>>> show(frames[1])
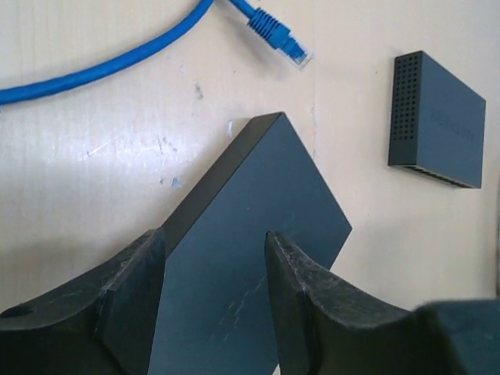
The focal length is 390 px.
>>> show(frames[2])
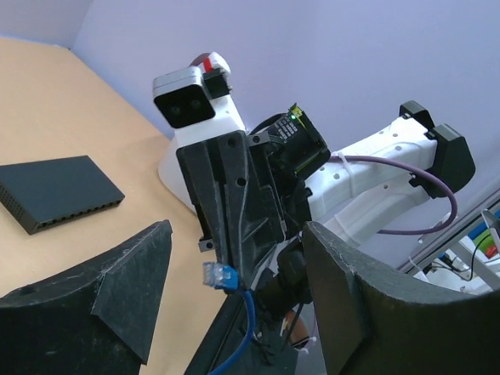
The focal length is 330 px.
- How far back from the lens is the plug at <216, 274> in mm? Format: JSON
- {"value_mm": 178}
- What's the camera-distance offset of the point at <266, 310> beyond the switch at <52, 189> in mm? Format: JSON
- {"value_mm": 142}
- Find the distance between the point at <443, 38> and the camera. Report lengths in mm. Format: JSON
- {"value_mm": 683}
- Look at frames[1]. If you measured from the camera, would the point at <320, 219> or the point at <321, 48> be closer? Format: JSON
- {"value": "point at <320, 219>"}
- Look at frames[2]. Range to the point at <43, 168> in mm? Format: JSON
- {"value_mm": 456}
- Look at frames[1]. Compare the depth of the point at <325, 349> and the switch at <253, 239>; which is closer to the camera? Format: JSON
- {"value": "point at <325, 349>"}
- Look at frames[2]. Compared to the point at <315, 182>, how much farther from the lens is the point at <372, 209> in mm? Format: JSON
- {"value_mm": 91}
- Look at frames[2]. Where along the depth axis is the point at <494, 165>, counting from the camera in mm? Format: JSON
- {"value_mm": 719}
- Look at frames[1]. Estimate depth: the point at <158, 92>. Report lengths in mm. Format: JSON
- {"value_mm": 192}
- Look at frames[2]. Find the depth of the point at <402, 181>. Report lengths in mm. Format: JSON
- {"value_mm": 469}
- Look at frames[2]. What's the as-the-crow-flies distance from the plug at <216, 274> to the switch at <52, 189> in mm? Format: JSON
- {"value_mm": 364}
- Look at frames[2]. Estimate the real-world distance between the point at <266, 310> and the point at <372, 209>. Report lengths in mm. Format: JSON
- {"value_mm": 256}
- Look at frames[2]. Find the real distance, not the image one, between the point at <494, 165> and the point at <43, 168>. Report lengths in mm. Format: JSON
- {"value_mm": 861}
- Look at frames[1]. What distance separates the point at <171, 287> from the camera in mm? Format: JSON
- {"value_mm": 168}
